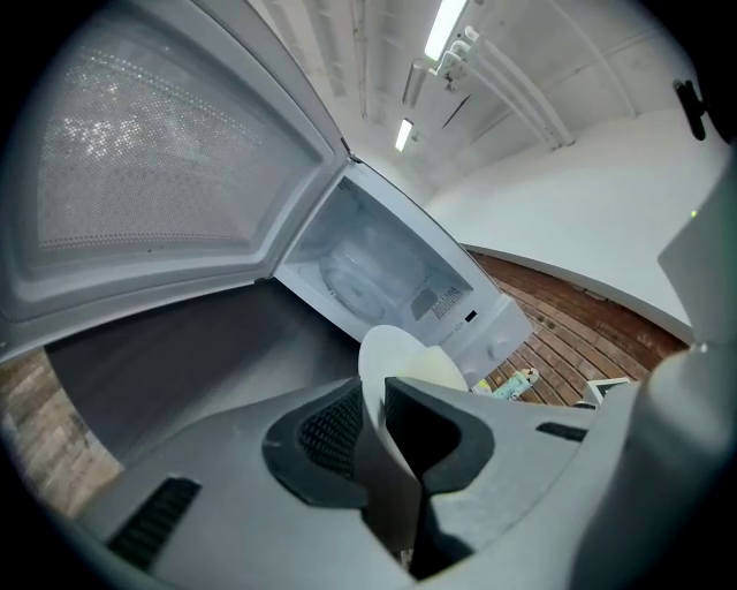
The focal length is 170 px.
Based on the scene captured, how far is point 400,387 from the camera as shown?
0.094 metres

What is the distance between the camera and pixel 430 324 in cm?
32.8

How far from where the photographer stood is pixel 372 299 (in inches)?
18.13

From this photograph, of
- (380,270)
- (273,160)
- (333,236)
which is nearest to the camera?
(273,160)

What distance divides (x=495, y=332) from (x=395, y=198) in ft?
0.892

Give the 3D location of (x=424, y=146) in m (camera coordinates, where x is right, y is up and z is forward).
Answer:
(1.158, 3.103, 2.945)

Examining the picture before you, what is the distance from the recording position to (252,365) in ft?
0.527

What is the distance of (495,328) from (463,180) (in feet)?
12.048

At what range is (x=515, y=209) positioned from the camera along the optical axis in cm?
106.1

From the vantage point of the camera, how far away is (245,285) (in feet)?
0.790

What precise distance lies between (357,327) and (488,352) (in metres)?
0.241

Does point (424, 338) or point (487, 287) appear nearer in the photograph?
point (487, 287)

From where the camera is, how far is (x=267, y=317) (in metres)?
0.228

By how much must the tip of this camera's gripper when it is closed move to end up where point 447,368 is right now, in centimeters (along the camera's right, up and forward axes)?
(6.7, -1.9, 4.3)

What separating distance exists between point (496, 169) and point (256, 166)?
284.5 centimetres

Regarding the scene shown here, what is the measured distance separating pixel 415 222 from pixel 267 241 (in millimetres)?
216

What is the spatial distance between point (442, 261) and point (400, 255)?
26.7 centimetres

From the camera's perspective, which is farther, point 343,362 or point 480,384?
point 480,384

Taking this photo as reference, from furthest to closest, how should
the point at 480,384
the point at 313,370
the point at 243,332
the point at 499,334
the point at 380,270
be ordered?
the point at 480,384 → the point at 380,270 → the point at 499,334 → the point at 313,370 → the point at 243,332

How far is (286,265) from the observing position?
0.286m

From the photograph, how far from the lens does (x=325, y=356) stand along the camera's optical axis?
253 mm

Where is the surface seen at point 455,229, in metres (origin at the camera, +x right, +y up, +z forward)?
(0.987, 0.733, 1.817)

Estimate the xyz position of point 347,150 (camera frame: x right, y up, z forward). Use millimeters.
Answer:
(-30, 196, 197)

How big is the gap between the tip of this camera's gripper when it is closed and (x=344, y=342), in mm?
212

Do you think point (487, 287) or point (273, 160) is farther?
point (487, 287)

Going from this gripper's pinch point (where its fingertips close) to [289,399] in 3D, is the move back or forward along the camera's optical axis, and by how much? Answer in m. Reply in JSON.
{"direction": "back", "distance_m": 0.038}

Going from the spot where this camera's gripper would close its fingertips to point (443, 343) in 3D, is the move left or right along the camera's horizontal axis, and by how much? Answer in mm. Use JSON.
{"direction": "right", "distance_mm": 131}
